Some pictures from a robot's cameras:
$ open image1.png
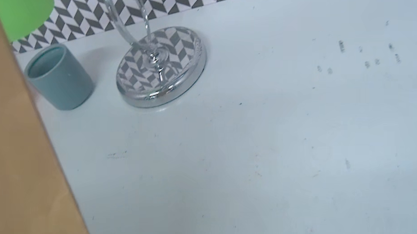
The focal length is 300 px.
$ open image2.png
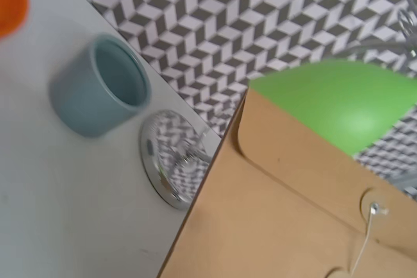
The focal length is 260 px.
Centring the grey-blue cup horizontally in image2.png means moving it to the right.
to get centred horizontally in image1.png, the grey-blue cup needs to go right.
